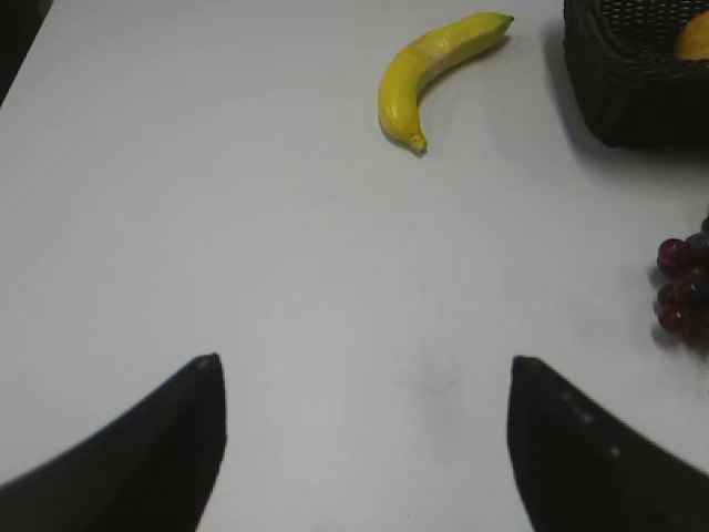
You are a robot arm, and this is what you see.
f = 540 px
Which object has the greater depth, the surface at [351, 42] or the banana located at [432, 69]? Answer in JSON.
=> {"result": "surface at [351, 42]"}
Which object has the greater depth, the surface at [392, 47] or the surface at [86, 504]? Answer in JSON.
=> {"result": "surface at [392, 47]"}
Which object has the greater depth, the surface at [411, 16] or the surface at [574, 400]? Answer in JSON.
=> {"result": "surface at [411, 16]"}
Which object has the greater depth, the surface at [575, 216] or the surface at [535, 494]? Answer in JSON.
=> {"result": "surface at [575, 216]"}
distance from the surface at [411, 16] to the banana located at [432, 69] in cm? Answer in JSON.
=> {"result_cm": 13.4}
